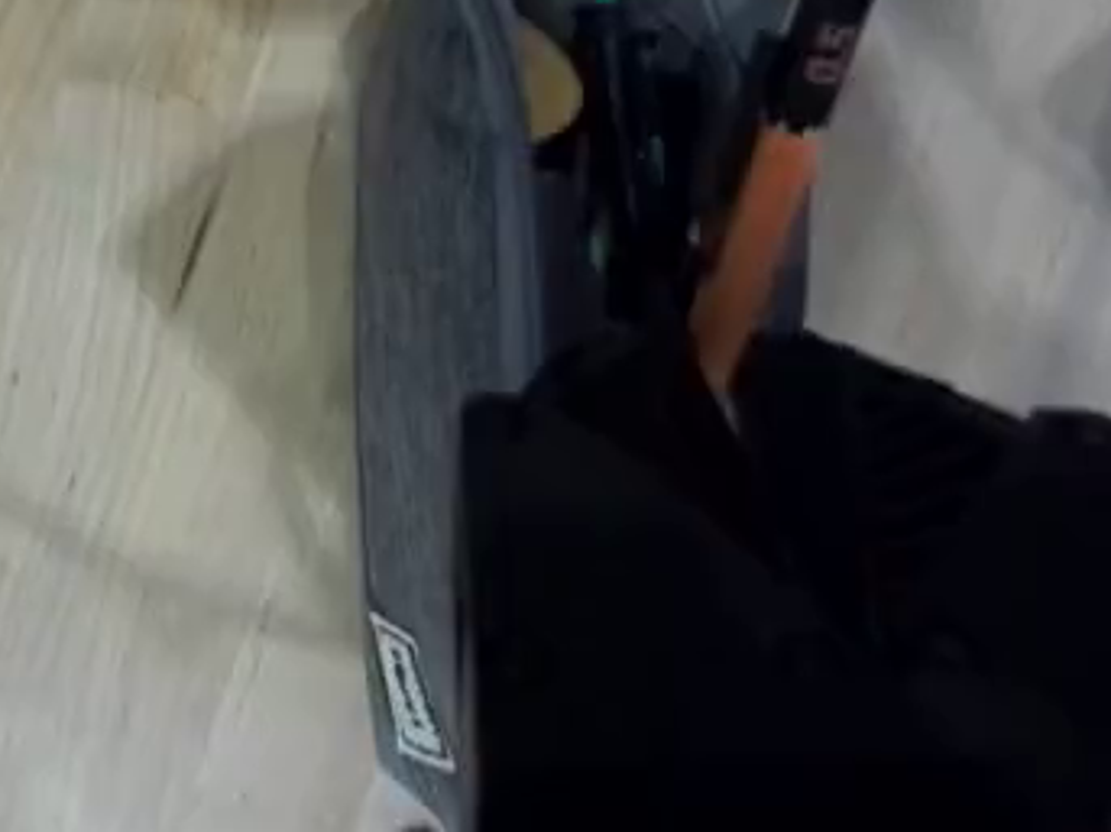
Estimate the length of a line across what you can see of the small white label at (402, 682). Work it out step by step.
Actual size ~ 3.7 cm
Edge pixels: (383, 620), (428, 765)
Size in the image = sqrt((428 - 383)**2 + (765 - 620)**2) = 152 px
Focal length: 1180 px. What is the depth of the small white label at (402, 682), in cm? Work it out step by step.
Depth = focal length * actual size / size in the image = 1180 * 3.7 / 152 = 28.7 cm
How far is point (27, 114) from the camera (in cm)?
30.4
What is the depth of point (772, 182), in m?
0.195
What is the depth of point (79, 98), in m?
0.305
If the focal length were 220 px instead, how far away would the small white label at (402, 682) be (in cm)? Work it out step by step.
Depth = focal length * actual size / size in the image = 220 * 3.7 / 152 = 5.4 cm
